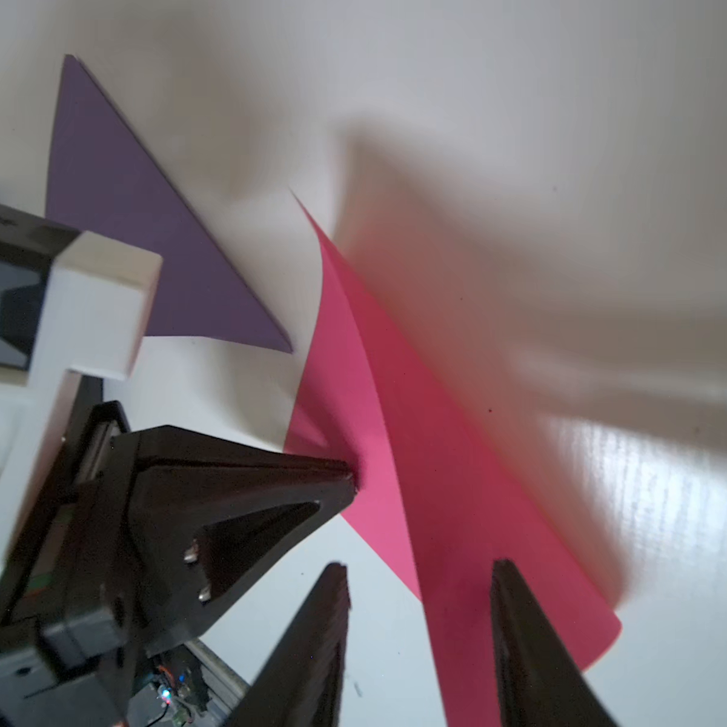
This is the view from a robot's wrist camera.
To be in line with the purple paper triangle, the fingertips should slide 16.2 centimetres to the left.
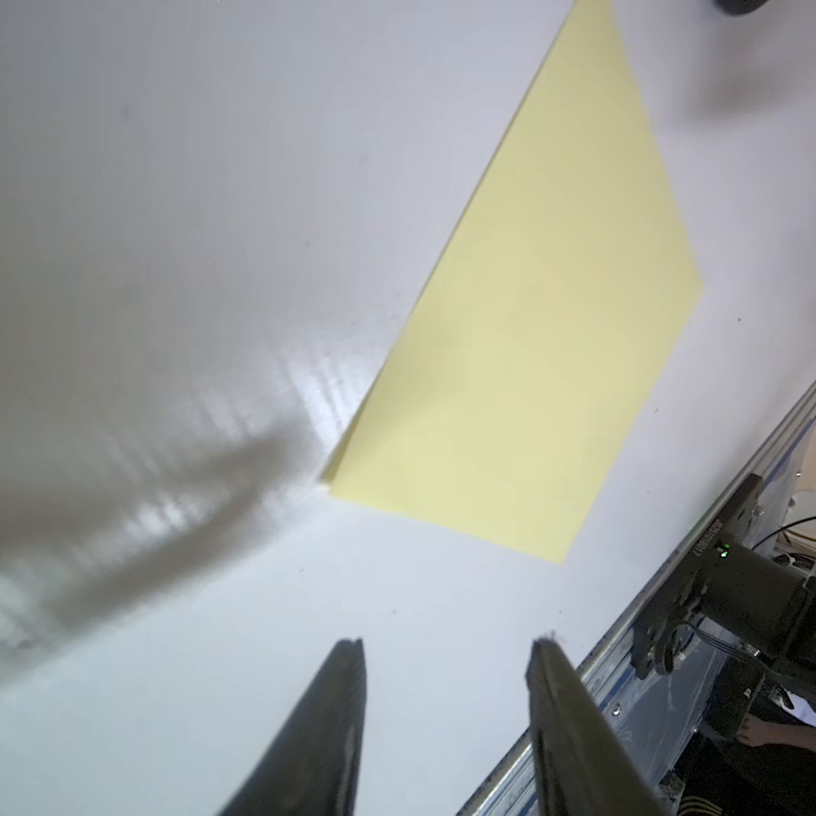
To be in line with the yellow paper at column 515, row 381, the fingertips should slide 2.2 centimetres to the right.
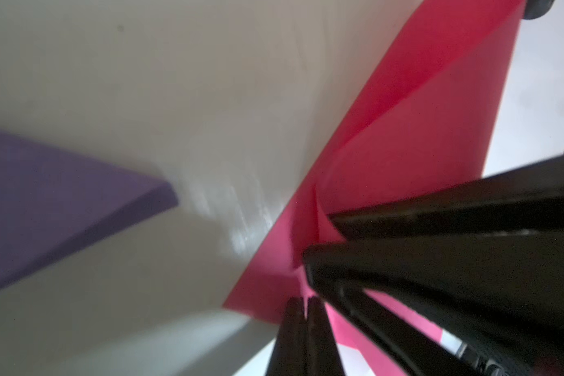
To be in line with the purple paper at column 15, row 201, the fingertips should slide 4.9 centimetres to the left.
